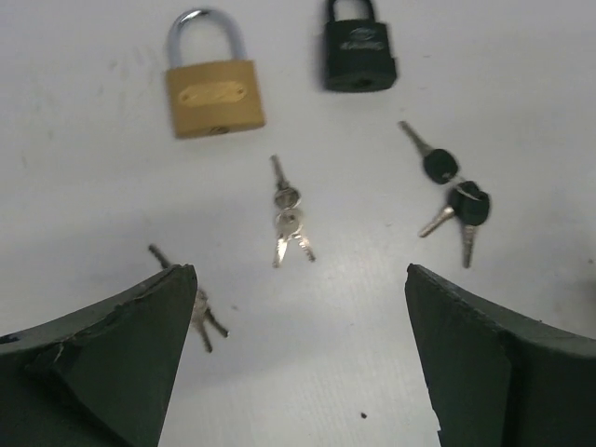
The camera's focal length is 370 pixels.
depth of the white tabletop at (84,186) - 265 mm
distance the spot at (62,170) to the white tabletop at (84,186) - 19 mm
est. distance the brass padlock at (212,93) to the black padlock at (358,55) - 114 mm
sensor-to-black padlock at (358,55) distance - 275 mm
